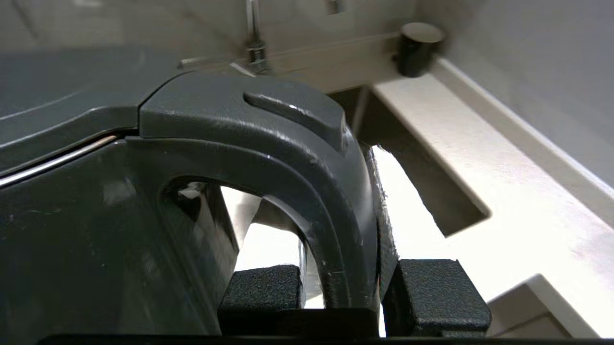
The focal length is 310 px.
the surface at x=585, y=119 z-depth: 50.7 cm
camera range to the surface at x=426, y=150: 61.3 cm
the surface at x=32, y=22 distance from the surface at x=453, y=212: 75.5 cm
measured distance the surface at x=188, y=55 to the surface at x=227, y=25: 9.7 cm
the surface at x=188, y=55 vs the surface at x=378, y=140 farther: the surface at x=378, y=140
